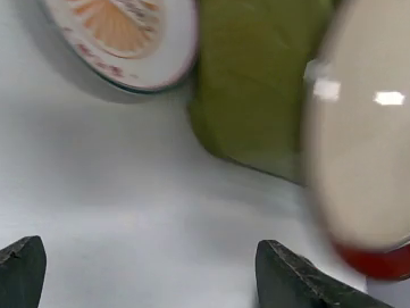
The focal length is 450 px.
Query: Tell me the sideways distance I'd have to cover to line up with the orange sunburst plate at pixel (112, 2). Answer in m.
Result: 0.044 meters left
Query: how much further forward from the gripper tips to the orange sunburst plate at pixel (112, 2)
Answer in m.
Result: Approx. 0.313 meters
